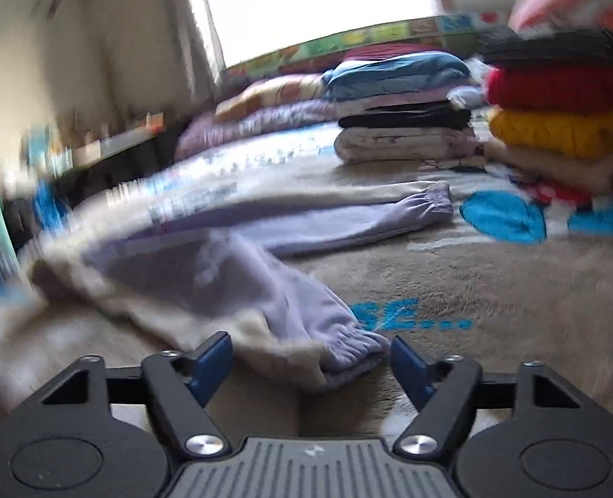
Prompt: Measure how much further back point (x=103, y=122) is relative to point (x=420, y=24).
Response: 68.0 cm

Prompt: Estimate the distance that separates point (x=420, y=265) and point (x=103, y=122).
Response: 255.1 cm

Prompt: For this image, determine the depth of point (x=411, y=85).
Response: 124.7 cm

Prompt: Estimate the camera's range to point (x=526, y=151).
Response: 41.2 cm

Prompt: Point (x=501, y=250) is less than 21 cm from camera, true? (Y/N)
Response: N

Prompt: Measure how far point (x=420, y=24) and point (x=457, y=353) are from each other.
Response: 177.8 cm

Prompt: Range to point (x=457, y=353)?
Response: 19.6 cm

